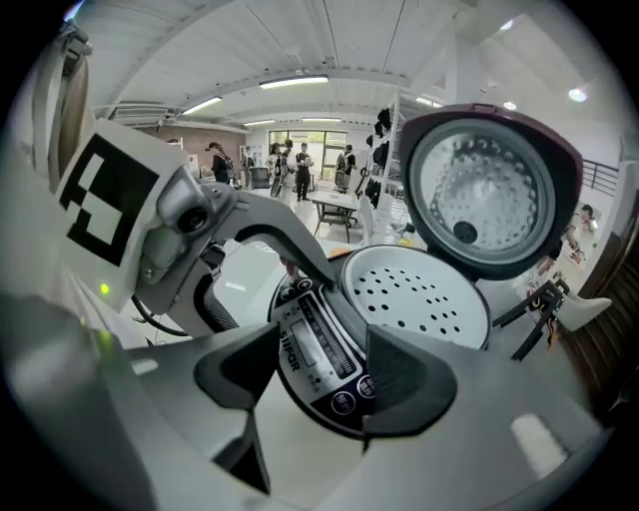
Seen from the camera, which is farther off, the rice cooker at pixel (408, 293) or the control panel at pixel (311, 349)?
rice cooker
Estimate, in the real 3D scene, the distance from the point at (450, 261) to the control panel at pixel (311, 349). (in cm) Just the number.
31.9
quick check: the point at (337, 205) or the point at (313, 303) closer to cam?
point at (313, 303)
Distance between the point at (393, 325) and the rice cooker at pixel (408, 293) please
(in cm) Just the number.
8.1
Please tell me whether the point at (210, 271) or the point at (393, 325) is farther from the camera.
point at (393, 325)
